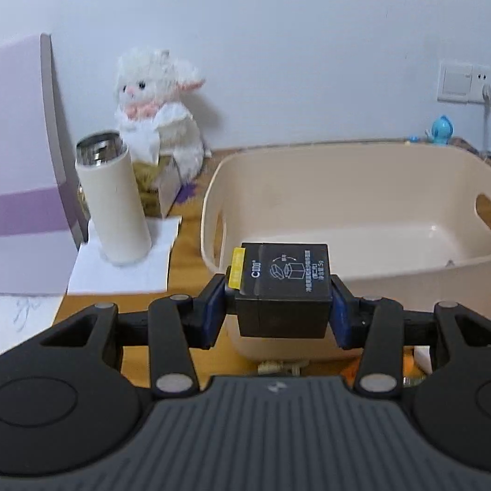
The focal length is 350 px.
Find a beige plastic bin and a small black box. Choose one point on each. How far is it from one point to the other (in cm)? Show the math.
Beige plastic bin: pixel (401, 228), depth ≈ 43.0 cm
Small black box: pixel (282, 299), depth ≈ 12.6 cm
Gap in the image plane ≈ 16.0 cm
Depth gap = 43.0 − 12.6 = 30.4 cm
Total distance = √(gap in the image plane² + depth gap²) = √(16.0² + 30.4²) = 34.4 cm
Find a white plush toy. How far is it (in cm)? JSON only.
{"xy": [156, 125], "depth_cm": 50.0}
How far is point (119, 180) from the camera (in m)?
0.348
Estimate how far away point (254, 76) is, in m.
0.621
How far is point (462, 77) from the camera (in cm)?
66.1
